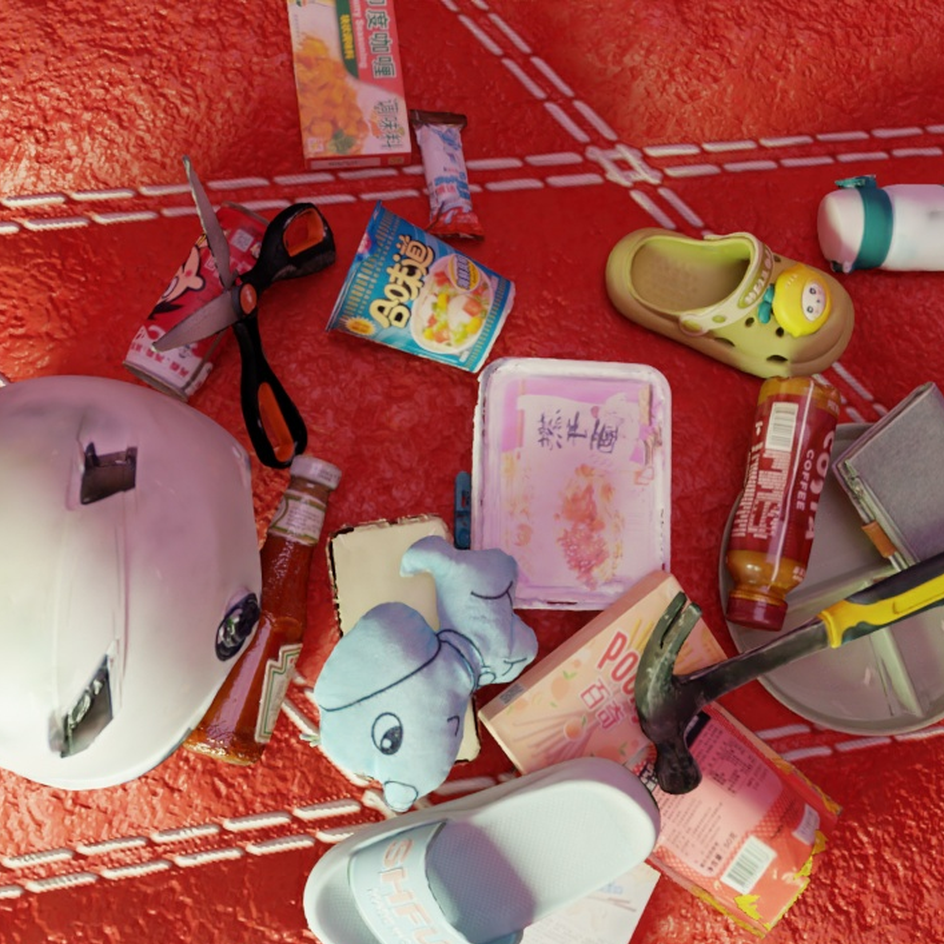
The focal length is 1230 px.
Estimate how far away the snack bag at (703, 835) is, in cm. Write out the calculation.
Edge pixels: (541, 718), (796, 900)
Real size ≈ 21.6 cm
Apparent size = sqrt((796 - 541)^2 + (900 - 718)^2) = 313 px
Distance from the camera = focal length * real size / apparent size = 1230 * 21.6 / 313 = 84.9 cm
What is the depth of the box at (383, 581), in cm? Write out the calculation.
Edge pixels: (421, 515), (456, 761)
Real size ≈ 16.6 cm
Apparent size = sqrt((456 - 421)^2 + (761 - 515)^2) = 248 px
Distance from the camera = focal length * real size / apparent size = 1230 * 16.6 / 248 = 82.3 cm
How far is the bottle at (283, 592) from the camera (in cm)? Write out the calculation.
Edge pixels: (332, 465), (220, 760)
Real size ≈ 21.1 cm
Apparent size = sqrt((332 - 220)^2 + (760 - 465)^2) = 316 px
Distance from the camera = focal length * real size / apparent size = 1230 * 21.1 / 316 = 82.1 cm
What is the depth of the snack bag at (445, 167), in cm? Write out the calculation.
Edge pixels: (436, 111), (455, 239)
Real size ≈ 9.5 cm
Apparent size = sqrt((455 - 436)^2 + (239 - 111)^2) = 129 px
Distance from the camera = focal length * real size / apparent size = 1230 * 9.5 / 129 = 90.6 cm
